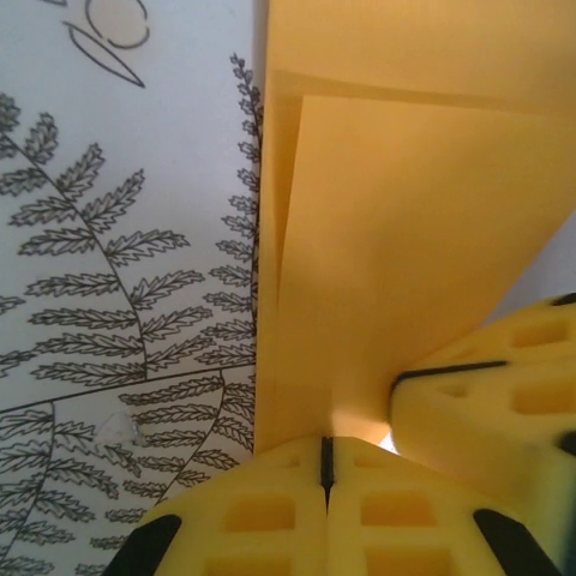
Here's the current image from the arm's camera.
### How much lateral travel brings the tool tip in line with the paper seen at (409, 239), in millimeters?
Around 15 millimeters right.

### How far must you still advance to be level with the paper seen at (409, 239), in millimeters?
14 millimeters in the pointing direction.

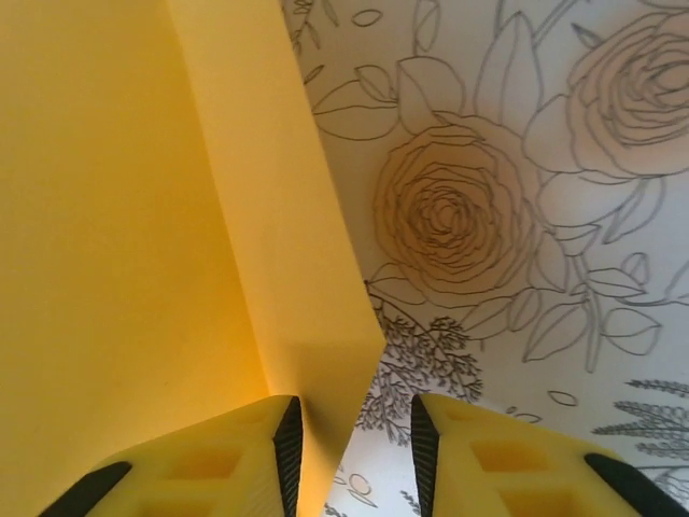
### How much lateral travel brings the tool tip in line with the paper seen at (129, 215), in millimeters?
Around 58 millimeters left.

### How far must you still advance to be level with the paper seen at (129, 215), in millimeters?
31 millimeters in the pointing direction.

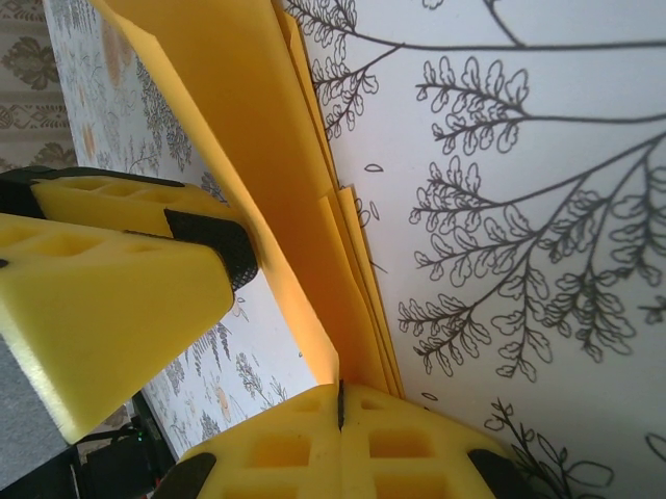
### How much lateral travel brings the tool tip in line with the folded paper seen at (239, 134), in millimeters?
Around 21 millimeters left.

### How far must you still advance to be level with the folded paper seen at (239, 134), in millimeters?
18 millimeters in the pointing direction.

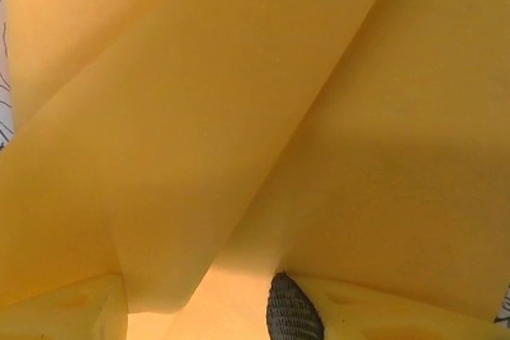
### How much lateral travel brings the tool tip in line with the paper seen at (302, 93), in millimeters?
Around 14 millimeters right.

